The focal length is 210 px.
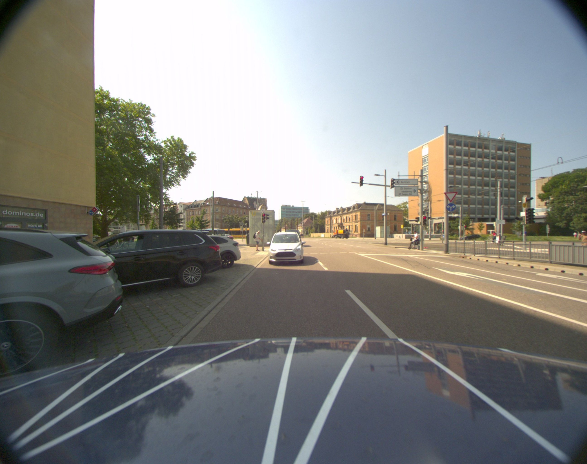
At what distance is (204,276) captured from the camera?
20.3 ft

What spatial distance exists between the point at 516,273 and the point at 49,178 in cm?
2296

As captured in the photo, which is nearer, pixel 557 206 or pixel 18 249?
pixel 18 249

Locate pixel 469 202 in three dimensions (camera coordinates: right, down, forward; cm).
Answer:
(6588, -1192, 7766)

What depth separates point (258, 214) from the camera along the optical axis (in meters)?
23.7

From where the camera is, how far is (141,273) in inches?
200

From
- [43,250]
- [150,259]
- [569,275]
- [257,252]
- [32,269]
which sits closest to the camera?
[32,269]

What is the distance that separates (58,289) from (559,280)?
1265 cm

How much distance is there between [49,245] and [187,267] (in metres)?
3.47

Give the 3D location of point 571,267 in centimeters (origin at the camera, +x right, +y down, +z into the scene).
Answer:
(1132, 134, 842)

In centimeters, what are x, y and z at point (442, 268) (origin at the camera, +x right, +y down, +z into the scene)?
(638, 147, 891)

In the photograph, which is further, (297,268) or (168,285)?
(297,268)

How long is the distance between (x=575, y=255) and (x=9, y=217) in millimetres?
24709

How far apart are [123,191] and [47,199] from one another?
39.1 feet

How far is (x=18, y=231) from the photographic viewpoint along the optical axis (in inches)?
400

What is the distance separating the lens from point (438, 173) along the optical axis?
78317 mm

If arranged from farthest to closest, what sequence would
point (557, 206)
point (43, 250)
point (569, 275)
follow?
point (557, 206) > point (569, 275) > point (43, 250)

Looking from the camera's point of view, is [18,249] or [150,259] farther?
[150,259]

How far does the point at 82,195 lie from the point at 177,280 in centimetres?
1341

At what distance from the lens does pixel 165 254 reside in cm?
552

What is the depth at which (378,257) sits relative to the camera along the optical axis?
1245 centimetres

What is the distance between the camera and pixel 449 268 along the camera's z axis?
30.0 ft

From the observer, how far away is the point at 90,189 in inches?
542
